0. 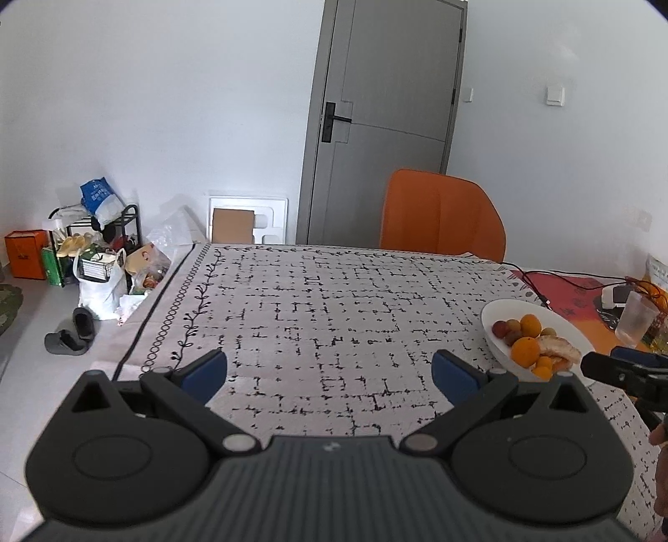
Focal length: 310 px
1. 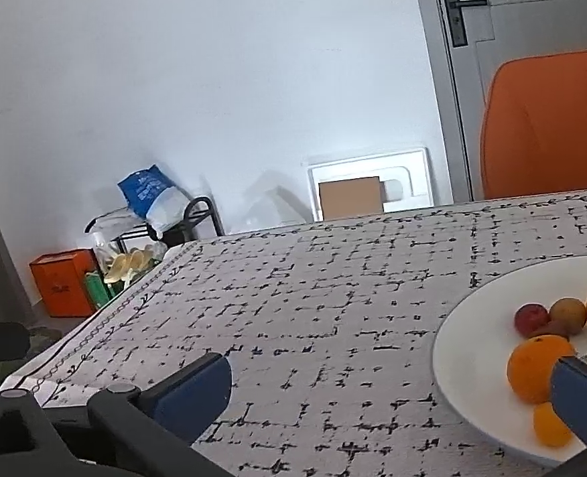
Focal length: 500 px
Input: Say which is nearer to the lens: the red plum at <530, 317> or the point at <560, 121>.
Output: The red plum at <530, 317>.
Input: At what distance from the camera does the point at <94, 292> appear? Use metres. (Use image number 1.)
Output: 2.35 meters.
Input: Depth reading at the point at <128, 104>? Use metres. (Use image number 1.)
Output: 2.13 meters.
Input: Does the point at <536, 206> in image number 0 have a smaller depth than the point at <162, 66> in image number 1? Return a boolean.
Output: True
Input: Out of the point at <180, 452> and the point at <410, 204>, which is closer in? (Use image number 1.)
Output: The point at <180, 452>.
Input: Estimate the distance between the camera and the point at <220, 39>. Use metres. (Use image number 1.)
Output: 1.88 meters.
